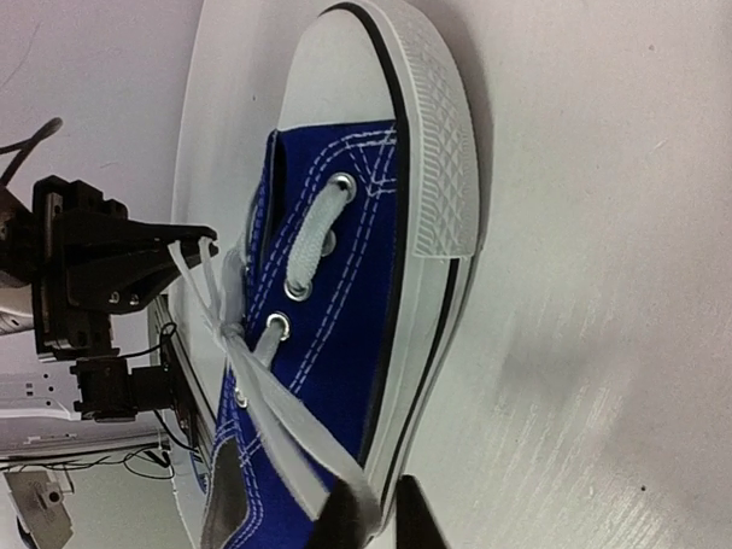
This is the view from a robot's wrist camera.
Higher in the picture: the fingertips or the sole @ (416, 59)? the sole @ (416, 59)
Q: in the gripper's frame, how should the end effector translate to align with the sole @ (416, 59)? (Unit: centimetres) 0.9 to the right and 9.7 up
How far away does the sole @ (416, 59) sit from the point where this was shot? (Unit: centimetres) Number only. 11.1
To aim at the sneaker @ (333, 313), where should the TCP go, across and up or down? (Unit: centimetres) 1.6 to the left and 2.3 up
